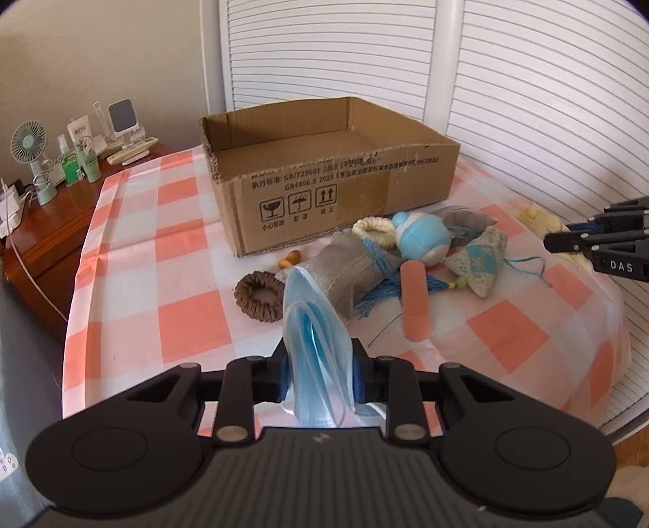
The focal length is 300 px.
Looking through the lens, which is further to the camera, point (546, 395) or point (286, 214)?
point (286, 214)

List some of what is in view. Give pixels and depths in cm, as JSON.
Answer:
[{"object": "checked counter", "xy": [170, 284], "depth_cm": 23.7}, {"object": "blue face mask", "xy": [314, 337], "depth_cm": 12.4}, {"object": "open cardboard box", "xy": [344, 194], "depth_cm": 25.6}]

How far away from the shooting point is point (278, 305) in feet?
0.679

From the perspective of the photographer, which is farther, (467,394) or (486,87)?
(486,87)

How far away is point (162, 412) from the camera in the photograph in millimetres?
60

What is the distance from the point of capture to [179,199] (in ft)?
1.093

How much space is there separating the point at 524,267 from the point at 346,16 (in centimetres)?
61.1

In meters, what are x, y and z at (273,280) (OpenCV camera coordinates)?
(-0.036, 0.007, 0.223)

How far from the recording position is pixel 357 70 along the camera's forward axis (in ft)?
1.823

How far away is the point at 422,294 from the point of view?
215 millimetres

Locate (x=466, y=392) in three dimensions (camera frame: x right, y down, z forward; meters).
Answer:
(0.040, 0.033, 0.071)

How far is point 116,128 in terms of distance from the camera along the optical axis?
20.64 inches

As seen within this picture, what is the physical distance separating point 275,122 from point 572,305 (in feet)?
1.464

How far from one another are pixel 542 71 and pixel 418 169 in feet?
1.052

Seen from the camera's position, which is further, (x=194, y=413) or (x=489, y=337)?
(x=489, y=337)

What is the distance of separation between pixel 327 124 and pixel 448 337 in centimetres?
38.7

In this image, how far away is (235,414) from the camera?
6.5 centimetres

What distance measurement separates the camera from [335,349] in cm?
12.3
